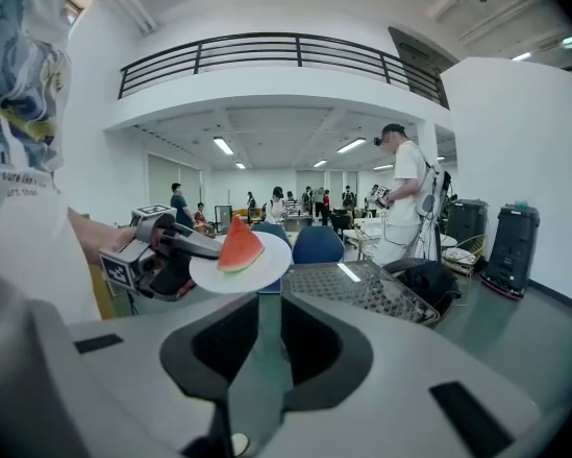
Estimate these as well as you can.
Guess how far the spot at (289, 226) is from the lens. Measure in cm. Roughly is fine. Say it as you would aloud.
Four hundred seventy-nine centimetres
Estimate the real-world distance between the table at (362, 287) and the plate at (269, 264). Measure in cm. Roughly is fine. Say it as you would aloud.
Seventy-five centimetres
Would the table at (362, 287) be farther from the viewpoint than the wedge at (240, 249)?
Yes
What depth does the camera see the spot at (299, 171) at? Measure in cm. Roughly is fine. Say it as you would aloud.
Five hundred fifty-eight centimetres
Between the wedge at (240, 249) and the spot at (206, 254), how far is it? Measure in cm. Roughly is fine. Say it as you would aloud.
Six centimetres
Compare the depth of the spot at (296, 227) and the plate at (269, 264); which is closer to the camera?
The plate at (269, 264)
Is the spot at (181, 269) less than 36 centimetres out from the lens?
Yes
